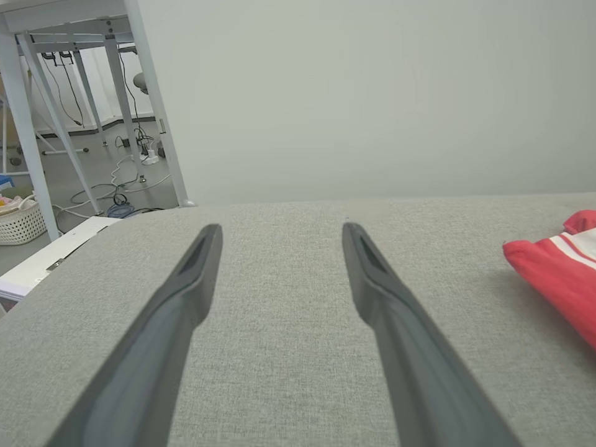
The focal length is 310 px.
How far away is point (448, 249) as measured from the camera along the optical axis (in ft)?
1.093

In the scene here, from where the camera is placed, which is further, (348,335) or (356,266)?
(348,335)

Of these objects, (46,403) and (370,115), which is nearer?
(46,403)

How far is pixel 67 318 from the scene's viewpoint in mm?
283

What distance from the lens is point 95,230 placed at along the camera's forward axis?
0.805 metres

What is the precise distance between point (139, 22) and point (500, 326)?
28.43 inches

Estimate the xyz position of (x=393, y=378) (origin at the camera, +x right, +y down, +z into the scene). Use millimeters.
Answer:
(21, 34, 70)

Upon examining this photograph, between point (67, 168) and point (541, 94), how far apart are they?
7.705 feet

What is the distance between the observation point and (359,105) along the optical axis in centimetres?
60.8

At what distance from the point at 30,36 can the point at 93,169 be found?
94.4 centimetres

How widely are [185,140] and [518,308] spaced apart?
2.141 feet

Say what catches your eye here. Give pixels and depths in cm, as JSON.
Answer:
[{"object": "garment", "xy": [585, 291], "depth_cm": 22.6}]

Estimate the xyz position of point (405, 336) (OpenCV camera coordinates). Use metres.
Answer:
(0.023, 0.024, 0.068)

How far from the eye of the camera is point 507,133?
24.60 inches

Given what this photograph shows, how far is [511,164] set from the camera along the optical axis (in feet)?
2.162

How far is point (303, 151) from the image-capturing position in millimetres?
667

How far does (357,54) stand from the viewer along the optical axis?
0.559 meters

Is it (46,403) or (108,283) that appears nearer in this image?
(46,403)
